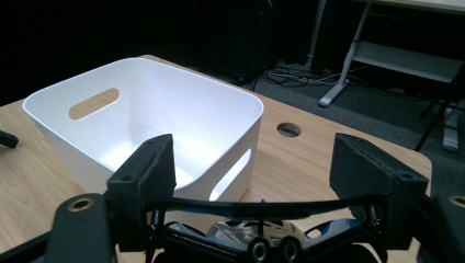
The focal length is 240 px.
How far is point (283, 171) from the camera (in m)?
0.400
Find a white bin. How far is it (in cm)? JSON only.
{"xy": [171, 101], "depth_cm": 40.1}
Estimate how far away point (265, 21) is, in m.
1.732
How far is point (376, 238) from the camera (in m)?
0.071
